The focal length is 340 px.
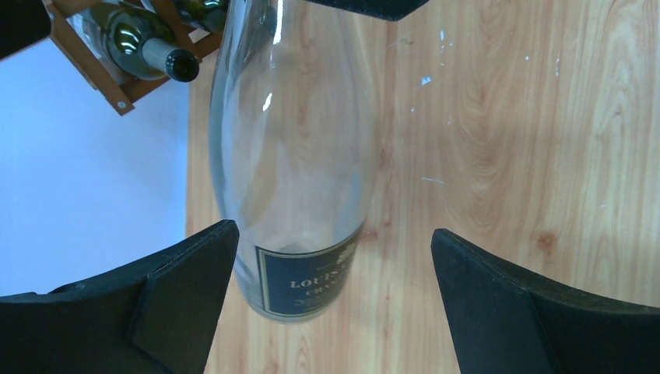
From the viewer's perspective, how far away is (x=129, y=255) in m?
0.594

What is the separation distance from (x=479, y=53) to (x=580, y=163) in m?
0.119

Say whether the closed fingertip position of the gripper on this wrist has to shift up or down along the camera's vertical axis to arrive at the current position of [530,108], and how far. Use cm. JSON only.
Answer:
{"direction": "up", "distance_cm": 8.2}

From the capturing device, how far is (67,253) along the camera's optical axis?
52.4cm

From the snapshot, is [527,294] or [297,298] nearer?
[527,294]

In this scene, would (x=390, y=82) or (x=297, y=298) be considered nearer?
(x=297, y=298)

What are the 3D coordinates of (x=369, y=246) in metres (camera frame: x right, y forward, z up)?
(0.036, 0.362, -0.060)

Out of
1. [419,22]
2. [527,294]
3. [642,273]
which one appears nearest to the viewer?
[527,294]

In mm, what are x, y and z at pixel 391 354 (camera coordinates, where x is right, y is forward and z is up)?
(57, 346, -169)

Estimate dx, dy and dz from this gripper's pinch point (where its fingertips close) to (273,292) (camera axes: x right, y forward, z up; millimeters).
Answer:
(-34, 39, -39)

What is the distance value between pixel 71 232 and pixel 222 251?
54.6cm

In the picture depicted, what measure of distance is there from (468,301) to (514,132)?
205 millimetres

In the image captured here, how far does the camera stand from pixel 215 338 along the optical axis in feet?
1.874

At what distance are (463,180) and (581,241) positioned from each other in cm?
9.7

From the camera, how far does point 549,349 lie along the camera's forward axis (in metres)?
0.067

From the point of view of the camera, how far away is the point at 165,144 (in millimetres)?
627

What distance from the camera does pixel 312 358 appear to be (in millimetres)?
421

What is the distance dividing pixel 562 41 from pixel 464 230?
16.2cm

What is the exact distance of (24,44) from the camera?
139 mm

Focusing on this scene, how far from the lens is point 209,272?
0.120 m

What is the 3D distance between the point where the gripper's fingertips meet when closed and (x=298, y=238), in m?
0.028

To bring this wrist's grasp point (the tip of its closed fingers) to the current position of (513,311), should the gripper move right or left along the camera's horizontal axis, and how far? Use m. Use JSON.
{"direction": "right", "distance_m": 0.044}

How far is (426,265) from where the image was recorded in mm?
319

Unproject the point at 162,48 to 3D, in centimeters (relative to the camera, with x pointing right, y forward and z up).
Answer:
(-16.4, 31.4, 13.3)

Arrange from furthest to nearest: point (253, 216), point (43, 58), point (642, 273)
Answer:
1. point (43, 58)
2. point (642, 273)
3. point (253, 216)

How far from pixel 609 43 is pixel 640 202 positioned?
11.0 centimetres

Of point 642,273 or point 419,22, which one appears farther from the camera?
point 419,22
